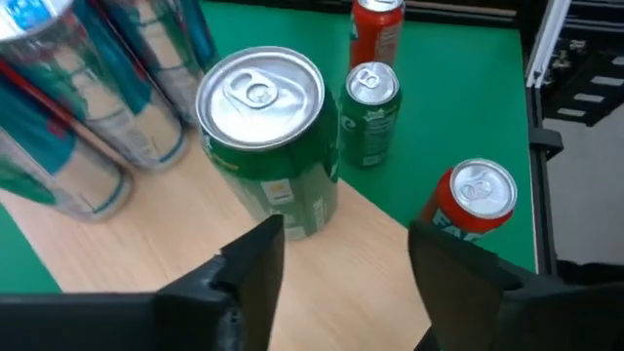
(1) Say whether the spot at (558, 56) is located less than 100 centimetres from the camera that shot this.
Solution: yes
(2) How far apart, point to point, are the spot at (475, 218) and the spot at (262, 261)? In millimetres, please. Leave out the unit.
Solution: 231
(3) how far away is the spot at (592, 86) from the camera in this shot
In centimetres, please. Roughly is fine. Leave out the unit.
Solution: 54
